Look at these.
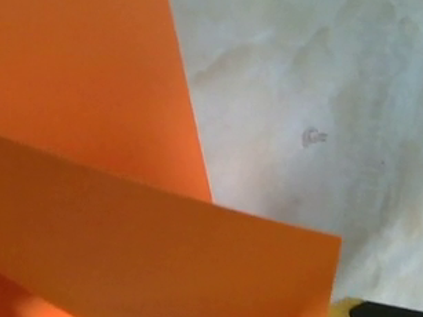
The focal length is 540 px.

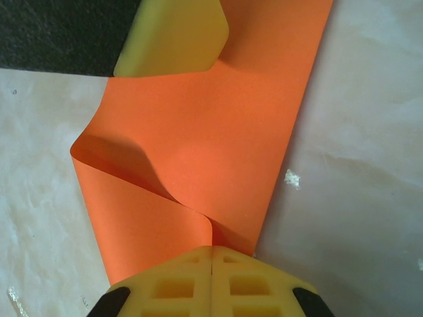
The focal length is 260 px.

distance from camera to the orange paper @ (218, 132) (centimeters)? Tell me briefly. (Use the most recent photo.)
Somewhere near 10.2 centimeters.
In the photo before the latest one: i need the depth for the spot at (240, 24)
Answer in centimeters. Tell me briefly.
Looks like 12.4 centimeters.
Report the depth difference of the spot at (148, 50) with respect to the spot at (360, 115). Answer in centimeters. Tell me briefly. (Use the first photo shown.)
My estimate is -8.4 centimeters.
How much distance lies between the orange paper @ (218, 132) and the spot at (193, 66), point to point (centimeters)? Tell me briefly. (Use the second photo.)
That's roughly 3.0 centimeters.
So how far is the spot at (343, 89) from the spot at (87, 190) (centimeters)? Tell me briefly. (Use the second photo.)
Roughly 11.5 centimeters in a straight line.
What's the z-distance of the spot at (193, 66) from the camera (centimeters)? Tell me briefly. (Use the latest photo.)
The spot at (193, 66) sits about 7.8 centimeters away.
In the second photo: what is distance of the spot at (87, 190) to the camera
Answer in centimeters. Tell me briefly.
The spot at (87, 190) sits about 12.2 centimeters away.
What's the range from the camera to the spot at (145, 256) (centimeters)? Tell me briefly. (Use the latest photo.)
Somewhere near 10.8 centimeters.
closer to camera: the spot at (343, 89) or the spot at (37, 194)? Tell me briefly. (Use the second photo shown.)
The spot at (343, 89) is nearer.
